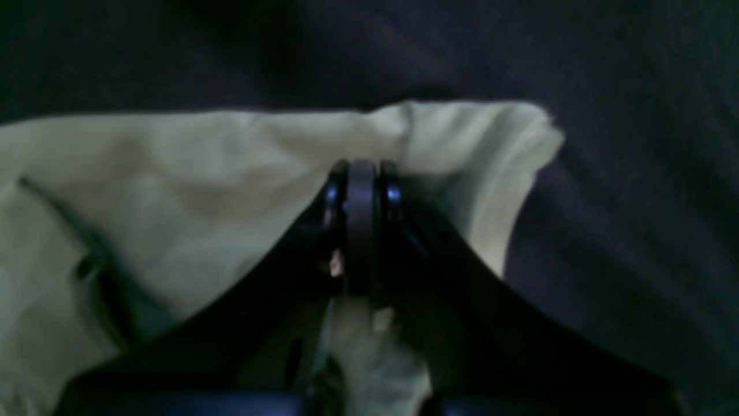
(1) Give the 3D distance separating the surface at (606,255) and the T-shirt near (191,174). Answer in a sentence.
Solution: The distance is about 0.17 m.
(2) Give the 3D distance separating the surface at (559,157) and the surface at (157,26). Tell me briefly.
Solution: About 0.17 m apart.
(3) What is the depth value of the surface at (694,79)? Tell me briefly.
Solution: About 0.12 m from the camera.
(4) how far is it the surface at (552,315) to the surface at (159,75)
Tell me briefly.
Solution: 0.19 m or so.
